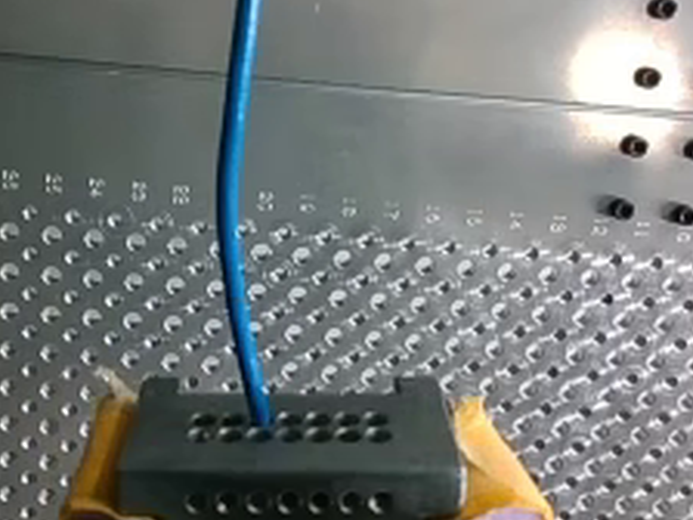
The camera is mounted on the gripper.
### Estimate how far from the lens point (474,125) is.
approximately 43.9 centimetres

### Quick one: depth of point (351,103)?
approximately 43.1 centimetres

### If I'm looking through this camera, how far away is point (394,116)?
approximately 43.4 centimetres

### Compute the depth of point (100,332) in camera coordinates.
approximately 45.0 centimetres

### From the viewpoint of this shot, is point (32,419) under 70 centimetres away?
yes

